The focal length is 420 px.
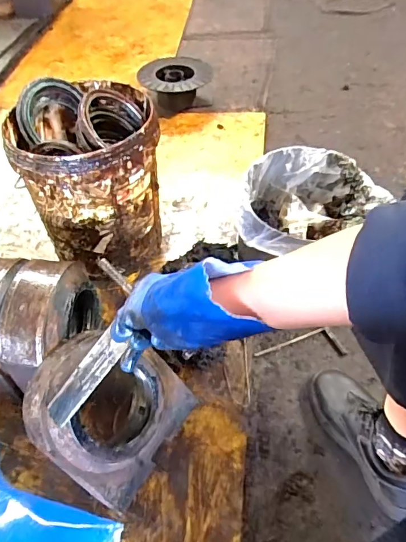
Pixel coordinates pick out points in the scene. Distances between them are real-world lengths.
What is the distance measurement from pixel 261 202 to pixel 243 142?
45.1cm

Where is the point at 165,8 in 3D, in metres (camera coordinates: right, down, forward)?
(-0.214, -1.436, 2.446)

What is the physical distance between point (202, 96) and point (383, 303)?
1453 millimetres

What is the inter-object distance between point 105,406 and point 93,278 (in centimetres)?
33.3

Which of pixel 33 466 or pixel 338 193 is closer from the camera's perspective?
pixel 33 466

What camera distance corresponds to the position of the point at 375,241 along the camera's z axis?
32.9cm

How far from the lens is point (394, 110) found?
1601 millimetres

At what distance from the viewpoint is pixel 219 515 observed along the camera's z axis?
0.67 metres

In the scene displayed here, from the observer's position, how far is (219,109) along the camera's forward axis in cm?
161.2

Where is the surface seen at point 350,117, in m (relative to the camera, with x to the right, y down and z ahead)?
(0.511, -0.531, 1.564)

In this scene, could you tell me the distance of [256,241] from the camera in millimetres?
913

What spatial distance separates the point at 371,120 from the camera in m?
1.55

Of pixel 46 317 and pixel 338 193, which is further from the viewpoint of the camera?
pixel 338 193

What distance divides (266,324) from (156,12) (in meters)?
2.42

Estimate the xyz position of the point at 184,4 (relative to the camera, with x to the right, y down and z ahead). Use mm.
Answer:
(-114, -1527, 2572)

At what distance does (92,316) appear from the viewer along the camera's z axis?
0.83 m

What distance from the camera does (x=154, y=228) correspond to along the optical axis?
102.6cm

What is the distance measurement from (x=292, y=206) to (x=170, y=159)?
450mm

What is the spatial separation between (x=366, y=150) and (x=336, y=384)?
0.91 m

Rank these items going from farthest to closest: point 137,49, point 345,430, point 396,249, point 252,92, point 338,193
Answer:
point 137,49 → point 252,92 → point 338,193 → point 345,430 → point 396,249

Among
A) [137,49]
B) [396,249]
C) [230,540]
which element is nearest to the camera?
[396,249]

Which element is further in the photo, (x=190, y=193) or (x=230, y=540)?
(x=190, y=193)

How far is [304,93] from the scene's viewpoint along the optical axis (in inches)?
67.55
